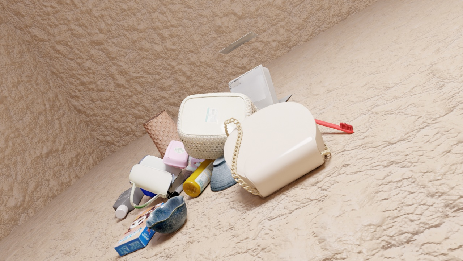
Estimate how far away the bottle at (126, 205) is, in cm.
117.9
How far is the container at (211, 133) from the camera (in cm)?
95.2
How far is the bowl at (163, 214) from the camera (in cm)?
79.5
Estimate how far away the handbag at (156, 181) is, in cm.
102.8
